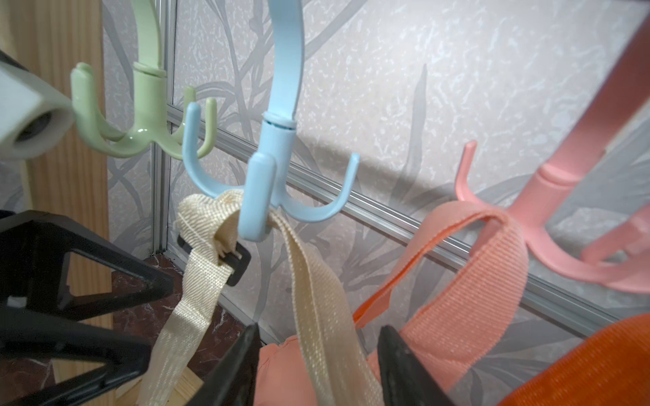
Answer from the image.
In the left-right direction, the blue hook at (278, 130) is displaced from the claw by 1.5 centimeters to the left.
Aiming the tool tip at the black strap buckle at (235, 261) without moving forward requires 4.4 centimeters to the left and 0.9 centimeters up.
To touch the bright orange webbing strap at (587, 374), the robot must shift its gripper 10.9 centimeters to the right, 1.1 centimeters down and 0.8 centimeters back.
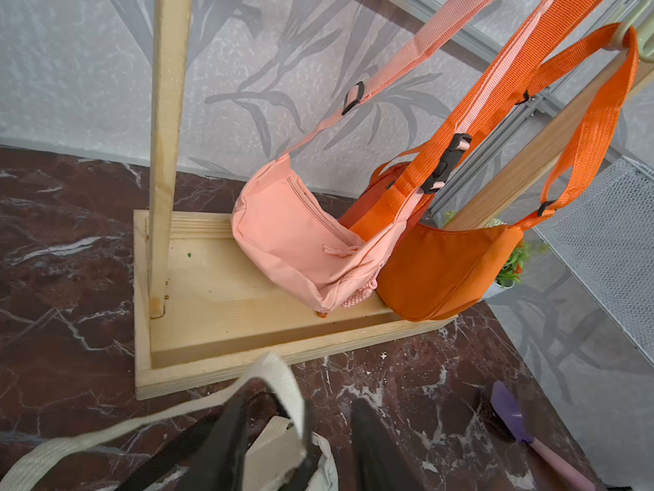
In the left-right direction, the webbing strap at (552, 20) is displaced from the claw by 24.9 centimeters to the right.
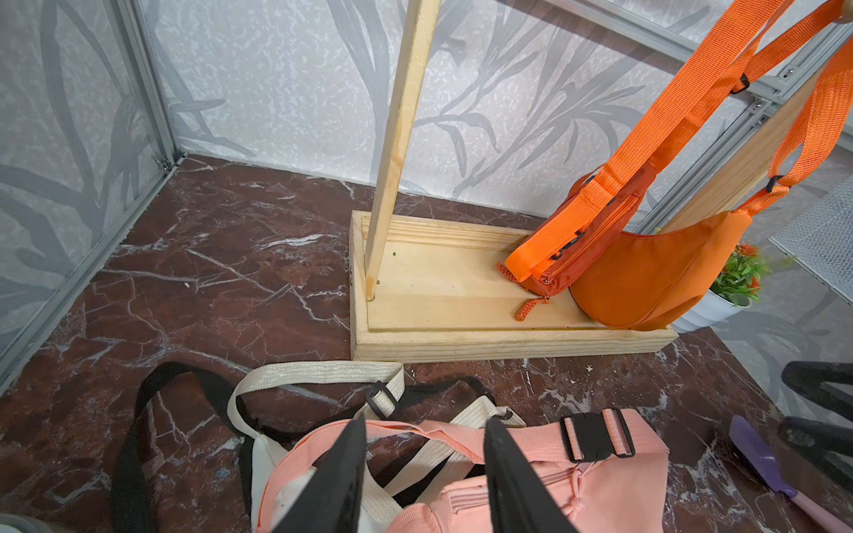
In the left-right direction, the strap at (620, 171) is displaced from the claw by 27.0 centimeters to the right.
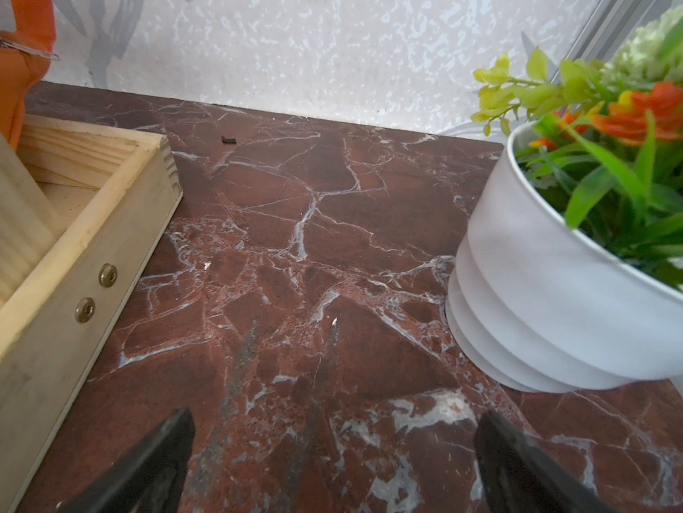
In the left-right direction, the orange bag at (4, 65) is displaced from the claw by 17.8 centimeters to the left.
